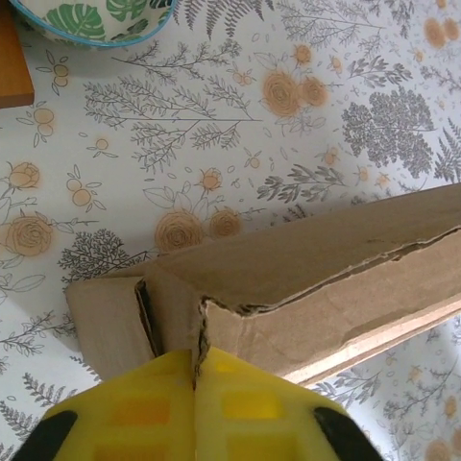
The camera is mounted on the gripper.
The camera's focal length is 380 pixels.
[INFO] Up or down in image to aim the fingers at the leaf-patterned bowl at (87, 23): Up.
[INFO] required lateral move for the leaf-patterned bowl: Left.
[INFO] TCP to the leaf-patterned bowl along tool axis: 23.5 cm.
